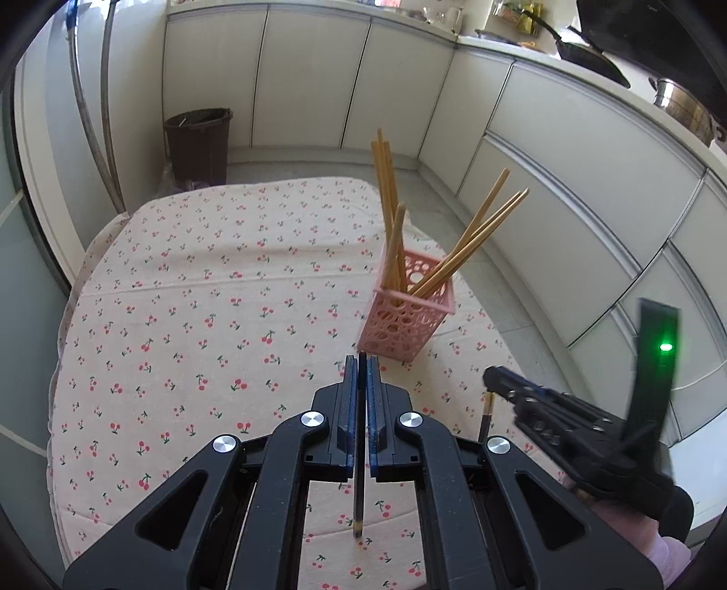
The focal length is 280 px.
Camera-to-pink perforated holder near column 407, row 315 range? Answer: About 10.3 inches
Depth to the brown bin near column 198, row 143, please. Answer: About 27.0 inches
Guess how far point column 218, row 164 is from the lens. Answer: About 32.1 inches
Which is nearer to us in this shot, the cherry-print tablecloth near column 205, row 295 or point column 297, row 162? Answer: The cherry-print tablecloth near column 205, row 295
Point column 451, row 179: less than 100 inches from camera? (yes/no) Answer: Yes
For the log: distance between point column 409, row 168 and point column 218, row 164? Answer: About 36.9 inches
depth of point column 489, row 163 Answer: About 33.7 inches
